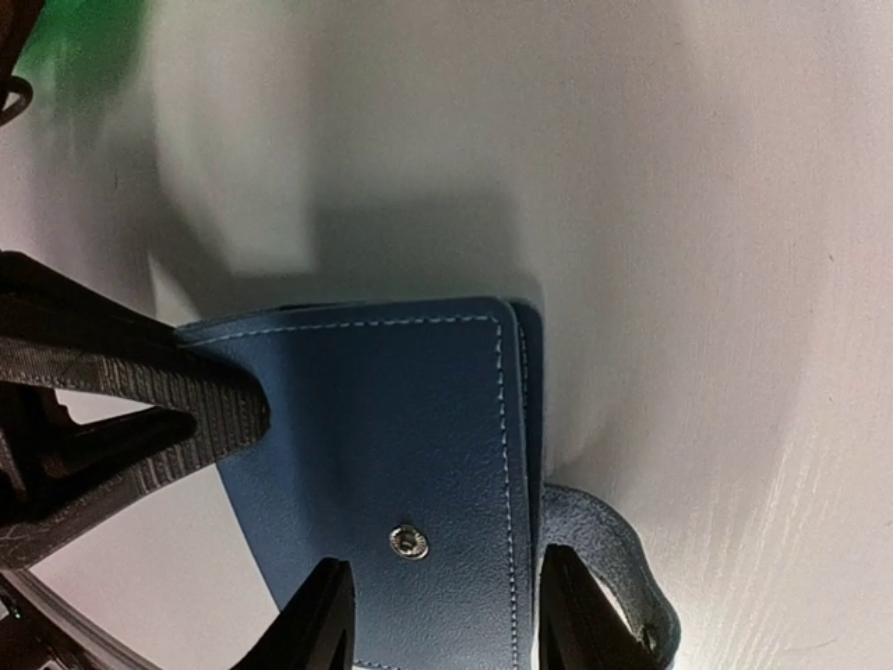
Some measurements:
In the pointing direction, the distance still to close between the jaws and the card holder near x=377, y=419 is 16 mm.
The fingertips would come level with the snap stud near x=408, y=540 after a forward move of 8 mm.
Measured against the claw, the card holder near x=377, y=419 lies left.
